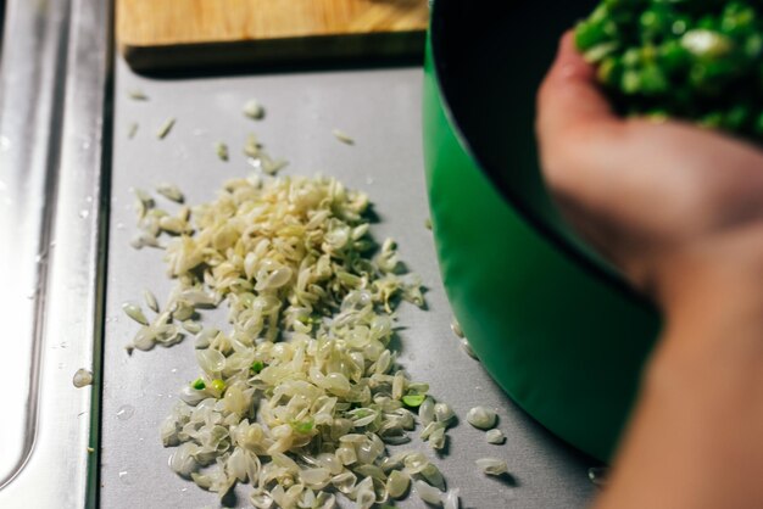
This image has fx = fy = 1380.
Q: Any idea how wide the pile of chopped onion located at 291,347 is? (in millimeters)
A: The pile of chopped onion located at 291,347 is approximately 161 mm in width.
